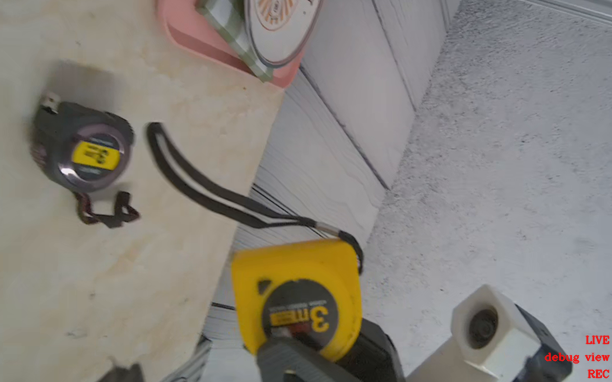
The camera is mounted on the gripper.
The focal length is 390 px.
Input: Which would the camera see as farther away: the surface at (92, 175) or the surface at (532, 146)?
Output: The surface at (532, 146) is farther.
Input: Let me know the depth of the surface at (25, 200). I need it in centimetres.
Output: Roughly 29.9 centimeters from the viewpoint.
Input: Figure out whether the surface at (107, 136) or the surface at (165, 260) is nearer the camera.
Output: The closer one is the surface at (107, 136).
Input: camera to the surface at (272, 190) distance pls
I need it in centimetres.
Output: I'd say 68.4 centimeters.
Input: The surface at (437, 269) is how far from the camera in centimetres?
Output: I'd say 62.0 centimeters.
